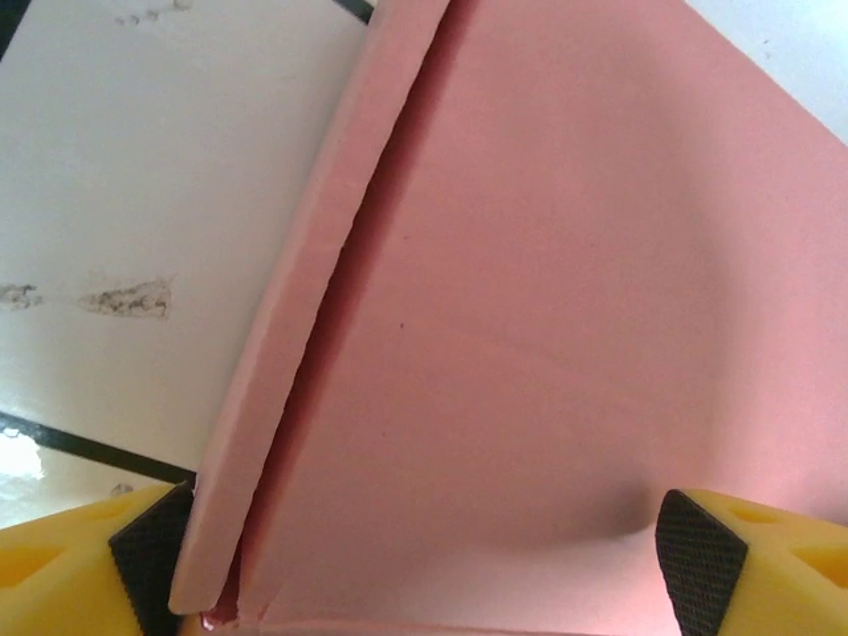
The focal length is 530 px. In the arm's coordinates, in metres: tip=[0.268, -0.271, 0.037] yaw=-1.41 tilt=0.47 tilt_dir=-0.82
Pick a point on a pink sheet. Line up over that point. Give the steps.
Pink sheet: at (584, 308)
Spot straight below the gripper: (424, 505)
Gap right in the image ≈ 0.038 m
Gap up in the image ≈ 0.033 m
Image right, in the arm's axes = (cos(yaw), sin(yaw)) = (cos(-1.41), sin(-1.41)) = (0.160, -0.987)
Image up, in the arm's axes = (-sin(yaw), cos(yaw)) = (0.987, 0.160)
Move = gap right × image right + gap up × image up = 0.038 × (0.160, -0.987) + 0.033 × (0.987, 0.160) = (0.039, -0.032) m
Target = tip + move = (0.268, -0.271) + (0.039, -0.032) = (0.307, -0.303) m
Distance to move = √(0.039² + (-0.032)²) = 0.050 m
Lined up before moving (within 0.02 m)? 0.050 ≥ 0.02, so no
